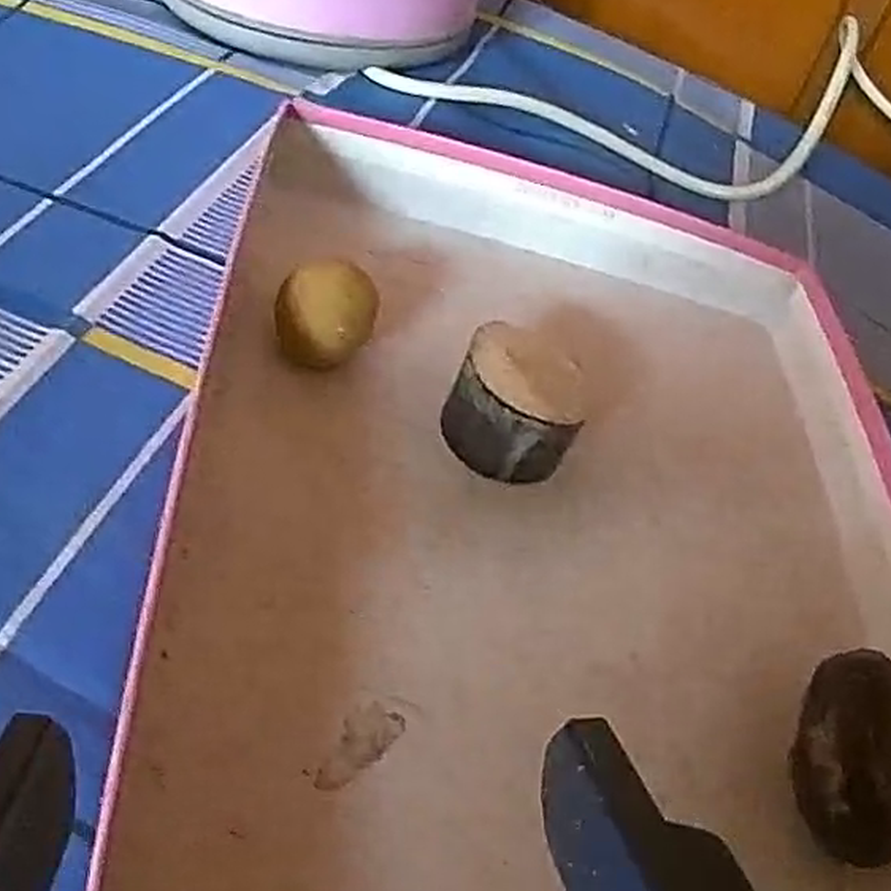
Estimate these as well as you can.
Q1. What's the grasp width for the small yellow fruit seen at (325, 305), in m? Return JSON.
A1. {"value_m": 0.025}

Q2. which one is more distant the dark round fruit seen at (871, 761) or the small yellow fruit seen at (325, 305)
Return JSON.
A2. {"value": "small yellow fruit"}

